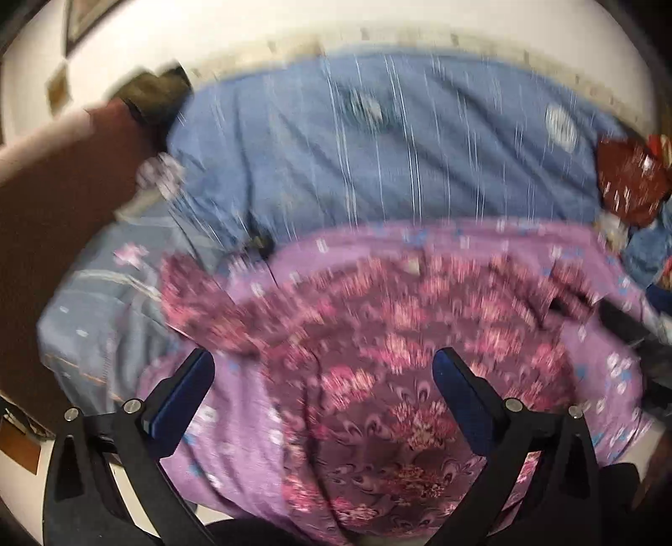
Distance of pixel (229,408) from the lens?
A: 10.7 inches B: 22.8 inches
A
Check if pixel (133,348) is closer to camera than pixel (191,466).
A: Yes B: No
B
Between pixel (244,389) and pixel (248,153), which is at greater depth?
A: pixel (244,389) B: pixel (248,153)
B
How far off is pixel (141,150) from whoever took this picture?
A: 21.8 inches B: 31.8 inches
A
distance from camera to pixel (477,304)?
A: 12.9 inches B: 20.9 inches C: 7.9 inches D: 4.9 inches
A
